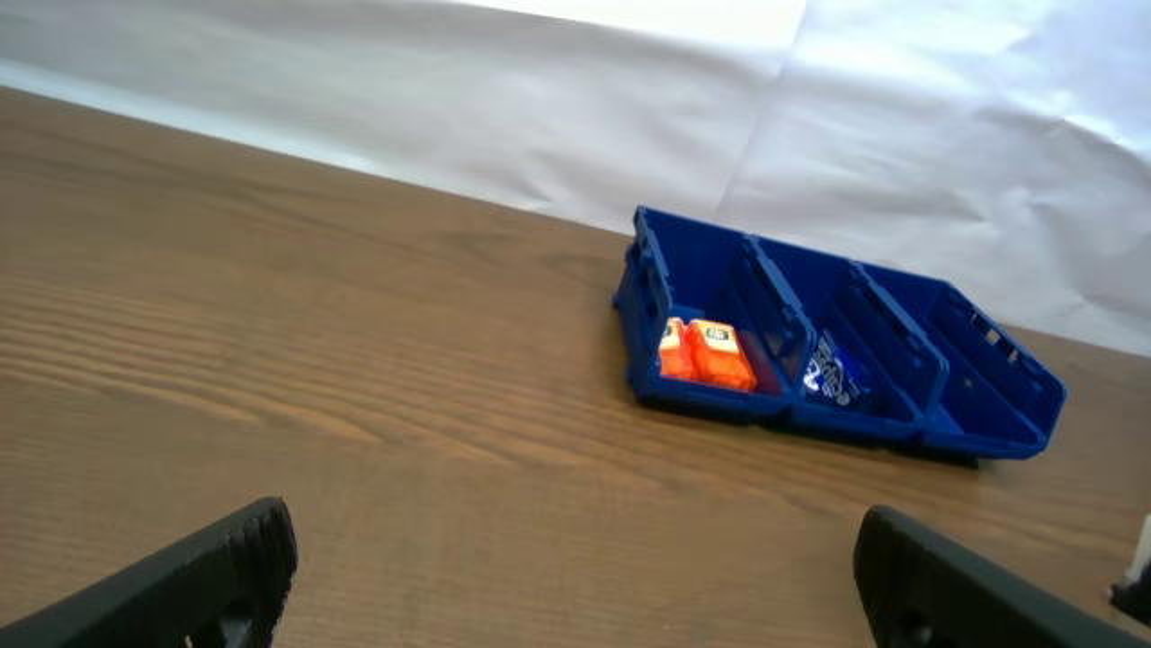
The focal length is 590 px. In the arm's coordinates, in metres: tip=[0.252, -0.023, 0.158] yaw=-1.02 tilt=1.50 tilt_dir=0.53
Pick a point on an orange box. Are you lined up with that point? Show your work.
Orange box: at (713, 341)
Where the gripper would land if lowered straight down: below the picture
Gap right in the picture ≈ 0.125 m
Gap up in the picture ≈ 0.293 m
Picture right, in the arm's axes = (cos(yaw), sin(yaw)) = (cos(-1.02), sin(-1.02)) = (0.523, -0.852)
Picture up, in the arm's axes = (-sin(yaw), cos(yaw)) = (0.852, 0.523)
Move = gap right × picture right + gap up × picture up = 0.125 × (0.523, -0.852) + 0.293 × (0.852, 0.523) = (0.315, 0.047) m
Target = tip + move = (0.252, -0.023) + (0.315, 0.047) = (0.567, 0.024) m
Distance to move = √(0.315² + 0.047²) = 0.318 m
Lined up (within 0.02 m)? 0.318 ≥ 0.02, so no
